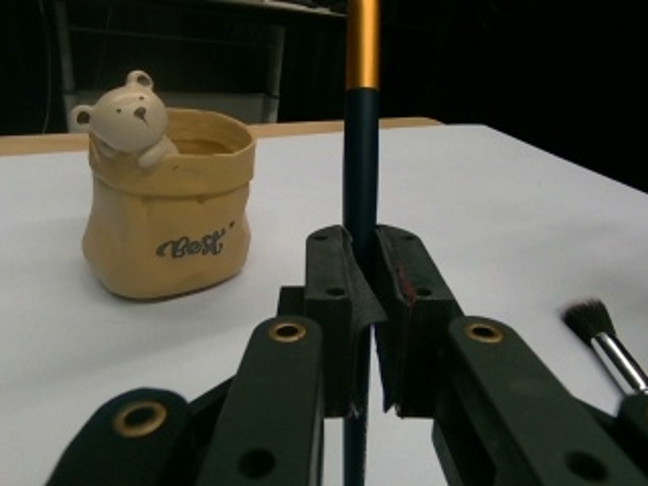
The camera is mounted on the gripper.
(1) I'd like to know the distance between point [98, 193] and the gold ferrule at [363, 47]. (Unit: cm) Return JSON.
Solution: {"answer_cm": 15.7}
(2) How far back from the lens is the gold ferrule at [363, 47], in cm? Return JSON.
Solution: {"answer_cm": 8.5}
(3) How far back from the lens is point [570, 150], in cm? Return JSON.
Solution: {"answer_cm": 122.7}
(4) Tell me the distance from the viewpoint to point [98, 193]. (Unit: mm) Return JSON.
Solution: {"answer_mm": 197}
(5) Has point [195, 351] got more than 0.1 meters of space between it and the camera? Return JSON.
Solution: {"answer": true}
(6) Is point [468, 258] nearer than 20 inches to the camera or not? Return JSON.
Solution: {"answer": true}
